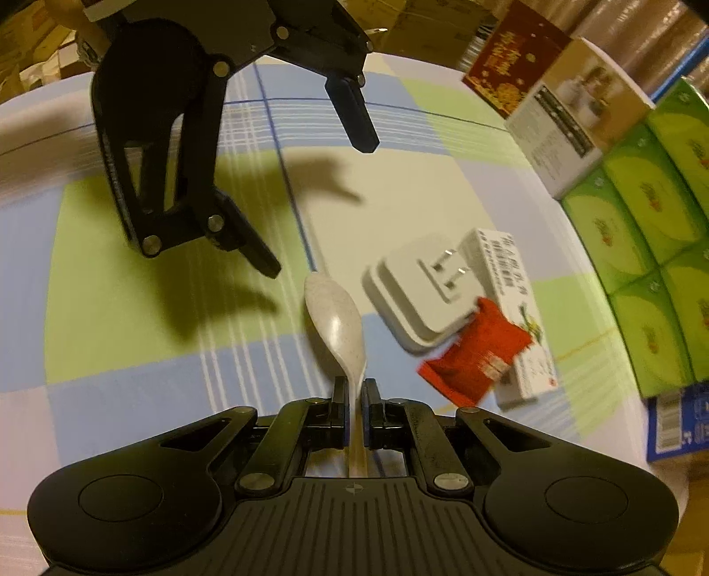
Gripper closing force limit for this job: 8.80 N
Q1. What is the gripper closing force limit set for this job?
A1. 8.80 N

Q2. Please report how much more distance separates the camera from the spot at x=244, y=180 than from the spot at x=485, y=515. Report lengths in m.
A2. 0.154 m.

Q3. distance the white spoon at x=335, y=320 and the spot at x=267, y=252
Report lengths in m.
A3. 0.044 m.

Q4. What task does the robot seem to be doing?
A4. Picking up or handling a spoon

Q5. the spot at x=517, y=329 further than 0.13 m from cam
(yes/no)
A5. Yes.

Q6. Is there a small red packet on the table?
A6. Yes, a small red packet is lying on the table.

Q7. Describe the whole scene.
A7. A black gripper in the foreground reaches over a table with a checked cloth in green, blue and cream, and another black gripper is at the upper left. A pale spoon, a white plug adapter, a small red packet and a white box are on the cloth. Green packages and other boxes are stacked along the right side, with cardboard boxes in the background.

Q8. Give the depth of the white spoon at x=335, y=320 relative to the camera. Report lengths in m.
A8. 0.151 m.

